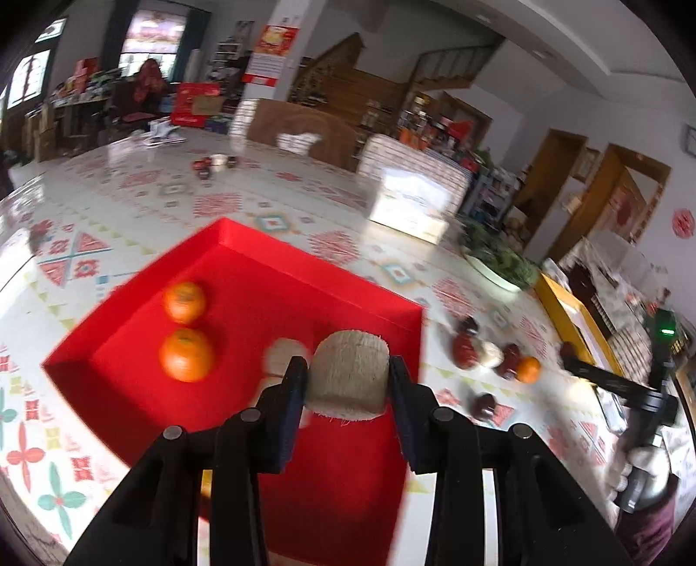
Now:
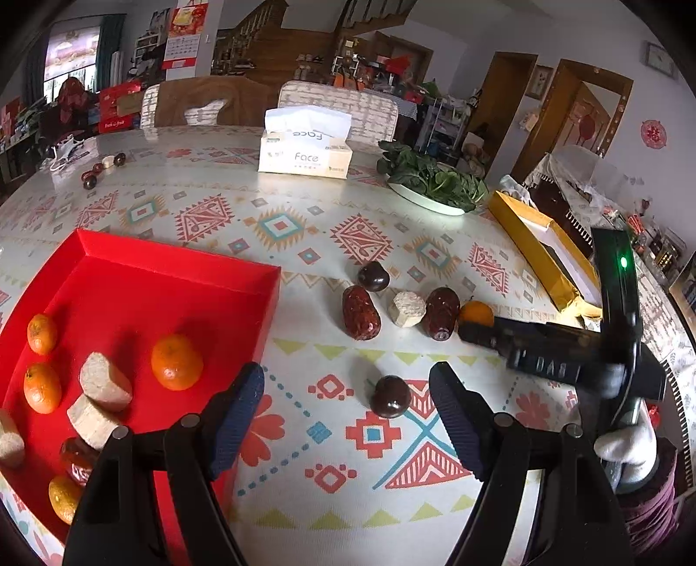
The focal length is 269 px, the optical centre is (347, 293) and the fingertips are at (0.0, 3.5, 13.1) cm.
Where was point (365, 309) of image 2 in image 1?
[471, 348]
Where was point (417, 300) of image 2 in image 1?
[495, 349]
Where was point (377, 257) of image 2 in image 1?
[465, 314]
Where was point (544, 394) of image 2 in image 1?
[566, 432]
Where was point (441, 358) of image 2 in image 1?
[506, 392]
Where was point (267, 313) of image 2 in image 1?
[421, 338]
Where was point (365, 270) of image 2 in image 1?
[464, 321]
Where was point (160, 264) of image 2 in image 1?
[318, 279]
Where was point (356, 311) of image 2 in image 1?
[467, 348]
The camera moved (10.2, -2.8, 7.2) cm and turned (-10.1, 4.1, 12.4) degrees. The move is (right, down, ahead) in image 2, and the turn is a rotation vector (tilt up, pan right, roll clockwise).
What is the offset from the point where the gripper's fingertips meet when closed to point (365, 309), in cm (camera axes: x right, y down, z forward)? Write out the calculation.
Match in image 1: (471, 348)
Lens distortion: too large to triangulate
Estimated depth ≈ 19.5 cm
Right of the camera = (x - centre x) · depth / focal length = (365 - 347) · 19.5 / 269 = 1.3 cm
Down from the camera = (y - centre y) · depth / focal length = (309 - 293) · 19.5 / 269 = 1.2 cm
Offset = (right, down, depth) - fingertips = (1.3, 1.2, 19.5) - (0.0, 3.5, 13.1) = (1.3, -2.3, 6.4) cm
Between the fingers? no
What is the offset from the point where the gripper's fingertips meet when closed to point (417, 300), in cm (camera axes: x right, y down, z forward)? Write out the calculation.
Match in image 1: (495, 349)
Lens distortion: too large to triangulate
Estimated depth ≈ 22.5 cm
Right of the camera = (x - centre x) · depth / focal length = (417 - 347) · 22.5 / 269 = 5.9 cm
Down from the camera = (y - centre y) · depth / focal length = (300 - 293) · 22.5 / 269 = 0.6 cm
Offset = (right, down, depth) - fingertips = (5.9, 0.6, 22.5) - (0.0, 3.5, 13.1) = (5.9, -2.9, 9.4) cm
Between the fingers? no
